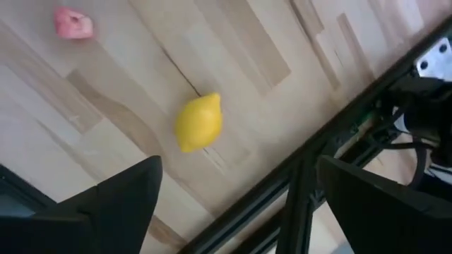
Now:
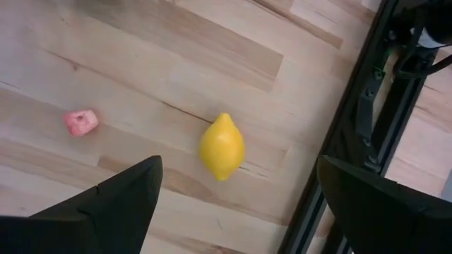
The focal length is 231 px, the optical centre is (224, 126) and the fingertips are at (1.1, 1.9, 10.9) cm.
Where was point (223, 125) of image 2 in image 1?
[210, 103]
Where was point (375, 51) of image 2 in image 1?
[360, 110]
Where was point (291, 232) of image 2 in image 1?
[216, 225]
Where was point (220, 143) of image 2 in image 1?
[200, 117]
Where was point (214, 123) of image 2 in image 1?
[203, 97]
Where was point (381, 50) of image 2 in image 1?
[364, 112]
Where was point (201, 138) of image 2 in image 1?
[184, 105]
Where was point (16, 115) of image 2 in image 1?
out of view
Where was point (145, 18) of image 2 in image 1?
out of view
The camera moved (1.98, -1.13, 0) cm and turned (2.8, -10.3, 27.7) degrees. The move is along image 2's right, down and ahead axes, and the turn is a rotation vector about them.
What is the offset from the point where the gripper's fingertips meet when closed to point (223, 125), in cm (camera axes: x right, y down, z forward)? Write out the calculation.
Match in image 1: (210, 103)
Lens distortion: small
With the camera's turn undone = (210, 103) rotated by (-2.8, 10.3, -27.7) degrees = (244, 113)
Shift in x = 244 - 223 = 21 px
Pixels from centre = 244 - 224 = 20 px
Depth = (focal length * move right - pixels from centre * move ahead) / shift = (231 * 1.98 - 20 * 0) / 21 = (457.38 - 0) / 21 = 457.38 / 21 = 21.8 cm
Right of the camera = (x - centre x) * depth / focal length = (223 - 224) * 21.8 / 231 = -0.1 cm
Down from the camera = (y - centre y) * depth / focal length = (125 - 126) * 21.8 / 231 = -0.1 cm
Offset = (right, down, depth) - fingertips = (-0.1, -0.1, 21.8) - (1.1, 1.9, 10.9) = (-1.2, -2.0, 10.9) cm
Between the fingers? no
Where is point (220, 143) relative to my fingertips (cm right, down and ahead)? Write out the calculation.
Match in image 1: (200, 117)
Lens distortion: small
With the camera's turn undone = (200, 117) rotated by (-2.8, 10.3, -27.7) degrees = (241, 130)
Shift in x = 241 - 220 = 21 px
Pixels from centre = 241 - 224 = 17 px
Depth = (focal length * move right - pixels from centre * move ahead) / shift = (231 * 1.98 - 17 * 0) / 21 = (457.38 - 0) / 21 = 457.38 / 21 = 21.8 cm
Right of the camera = (x - centre x) * depth / focal length = (220 - 224) * 21.8 / 231 = -0.4 cm
Down from the camera = (y - centre y) * depth / focal length = (143 - 126) * 21.8 / 231 = 1.6 cm
Offset = (right, down, depth) - fingertips = (-0.4, 1.6, 21.8) - (1.1, 1.9, 10.9) = (-1.5, -0.3, 10.9) cm
Between the fingers? no
